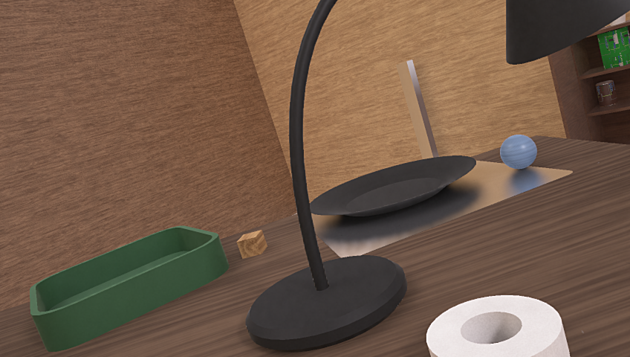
**Which one's further back, the ball at (x=518, y=152) or the plate at (x=392, y=187)?**
plate

**what is distance of the block at (x=252, y=244) to the camera
Use inches.**
24.0

**I need to know: is the spot at pixel (x=196, y=302) nearer the camera than the spot at pixel (x=492, y=304) is? True or false?**
False.

**Compared with the tray at (x=126, y=293), is the spot at pixel (x=393, y=189) closer to the camera? True or false?**
False.

**what depth is the spot at pixel (x=522, y=57) at
Use inches.**
16.3

**If you measured from the camera, would the spot at pixel (x=544, y=219) or the spot at pixel (x=293, y=220) be closer?**
spot at pixel (x=544, y=219)

**What's the camera's distance to the spot at pixel (x=514, y=331)? Use inches.**
10.7

